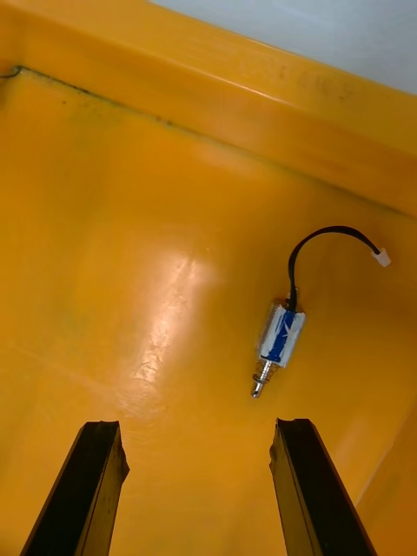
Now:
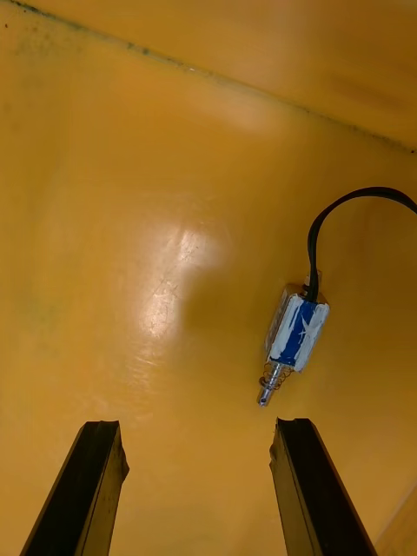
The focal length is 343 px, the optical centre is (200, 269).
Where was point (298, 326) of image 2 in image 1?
[282, 330]
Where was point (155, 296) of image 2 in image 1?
[169, 308]
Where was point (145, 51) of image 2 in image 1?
[169, 123]
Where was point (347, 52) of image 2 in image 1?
[309, 140]
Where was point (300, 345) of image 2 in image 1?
[283, 345]
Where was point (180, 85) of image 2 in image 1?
[193, 148]
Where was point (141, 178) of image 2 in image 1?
[162, 215]
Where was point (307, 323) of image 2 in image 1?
[288, 328]
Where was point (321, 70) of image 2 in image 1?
[294, 147]
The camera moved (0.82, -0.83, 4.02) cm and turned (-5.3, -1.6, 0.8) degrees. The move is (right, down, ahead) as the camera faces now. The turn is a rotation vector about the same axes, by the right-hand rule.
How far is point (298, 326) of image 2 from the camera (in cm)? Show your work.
In image 1: (282, 330)
Lens distortion: small
With the camera's turn undone = (282, 330) rotated by (5.3, 1.6, -0.8) degrees = (292, 297)
Disparity in y = 297 - 326 = -29 px
Pixels from centre = 297 - 269 = 28 px
Depth = (focal length × move down - pixels from centre × move ahead) / disparity = (343 × (-0.83) - 28 × 4.02) / (-29) = (-284.69 - 112.56) / (-29) = -397.25 / (-29) = 13.7 cm
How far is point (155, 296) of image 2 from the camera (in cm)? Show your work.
In image 1: (169, 308)
Lens distortion: small
With the camera's turn undone = (169, 308) rotated by (5.3, 1.6, -0.8) degrees = (179, 276)
Disparity in x = 179 - 155 = 24 px
Pixels from centre = 179 - 200 = -21 px
Depth = (focal length × move right - pixels from centre × move ahead) / disparity = (343 × 0.82 - (-21) × 4.02) / 24 = (281.26 - (-84.42)) / 24 = 365.68 / 24 = 15.2 cm
